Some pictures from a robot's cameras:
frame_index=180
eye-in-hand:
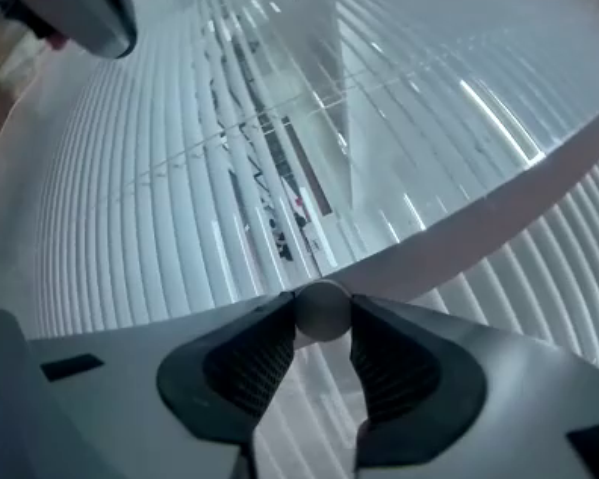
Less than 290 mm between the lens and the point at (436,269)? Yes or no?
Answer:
yes
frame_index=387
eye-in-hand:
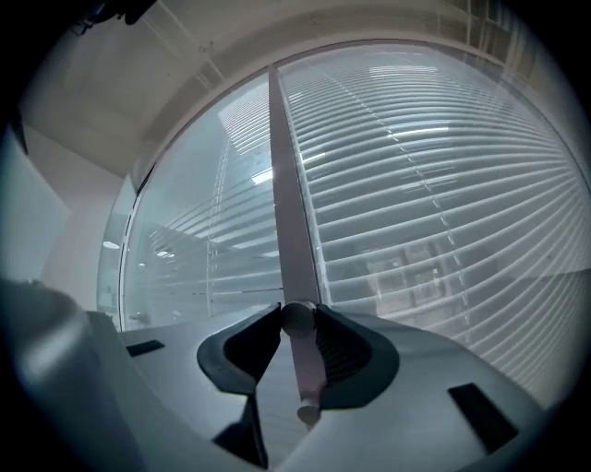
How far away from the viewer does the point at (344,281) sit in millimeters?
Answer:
approximately 115 mm
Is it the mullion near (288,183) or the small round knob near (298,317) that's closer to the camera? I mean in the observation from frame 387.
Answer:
the small round knob
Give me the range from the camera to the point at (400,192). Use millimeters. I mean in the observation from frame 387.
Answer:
approximately 117 mm
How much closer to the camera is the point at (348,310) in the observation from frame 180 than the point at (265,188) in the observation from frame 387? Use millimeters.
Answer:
69 mm
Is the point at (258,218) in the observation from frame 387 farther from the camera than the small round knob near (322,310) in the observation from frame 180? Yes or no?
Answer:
yes
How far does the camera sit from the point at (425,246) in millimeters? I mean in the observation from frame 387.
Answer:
approximately 96 mm
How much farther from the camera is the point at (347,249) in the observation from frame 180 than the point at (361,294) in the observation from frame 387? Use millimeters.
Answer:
38 mm
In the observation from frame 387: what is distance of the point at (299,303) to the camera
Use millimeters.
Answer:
approximately 106 mm
